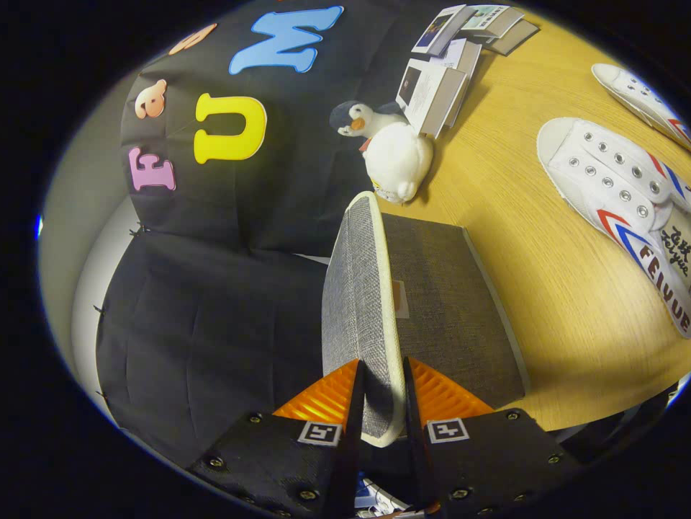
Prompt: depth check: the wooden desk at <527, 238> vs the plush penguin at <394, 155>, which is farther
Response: the plush penguin

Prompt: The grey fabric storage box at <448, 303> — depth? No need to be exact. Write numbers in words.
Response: two hundred three millimetres

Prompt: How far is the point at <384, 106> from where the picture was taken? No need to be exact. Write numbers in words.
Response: four hundred twenty-nine millimetres

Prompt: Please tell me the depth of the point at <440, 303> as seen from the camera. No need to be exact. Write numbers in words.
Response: two hundred millimetres

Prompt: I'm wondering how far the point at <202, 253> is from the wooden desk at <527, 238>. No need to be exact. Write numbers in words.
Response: one thousand one hundred ninety-one millimetres

